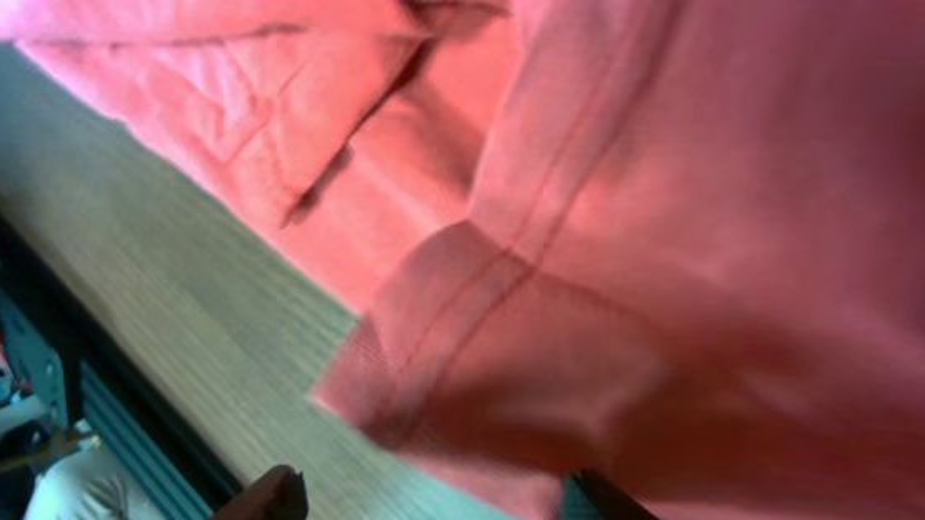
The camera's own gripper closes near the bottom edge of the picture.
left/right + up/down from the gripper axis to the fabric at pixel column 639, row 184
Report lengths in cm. right 3.9 cm, up 4.9 cm
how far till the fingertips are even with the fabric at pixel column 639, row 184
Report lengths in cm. 2.9 cm
